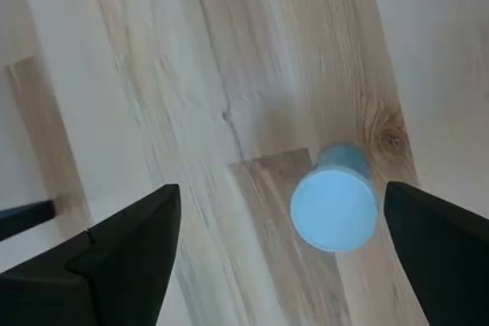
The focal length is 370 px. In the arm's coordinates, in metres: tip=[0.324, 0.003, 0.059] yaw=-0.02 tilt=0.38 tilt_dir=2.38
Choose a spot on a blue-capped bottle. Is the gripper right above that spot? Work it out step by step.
Blue-capped bottle: pixel (335, 208)
Spot straight below the gripper: (286, 195)
Gap right in the picture: about 0.015 m
Gap up in the picture: about -0.003 m
Picture right, in the arm's axes = (cos(yaw), sin(yaw)) = (cos(-0.02), sin(-0.02)) = (1.000, -0.020)
Picture up, in the arm's axes = (-sin(yaw), cos(yaw)) = (0.020, 1.000)
Move = gap right * picture right + gap up * picture up = 0.015 * (1.000, -0.020) + (-0.003) * (0.020, 1.000) = (0.015, -0.003) m
Target = tip + move = (0.324, 0.003) + (0.015, -0.003) = (0.339, 0.000) m
Distance to move = sqrt(0.015^2 + (-0.003)^2) = 0.015 m
Lined up (within 0.02 m)? 0.015 < 0.02, so yes
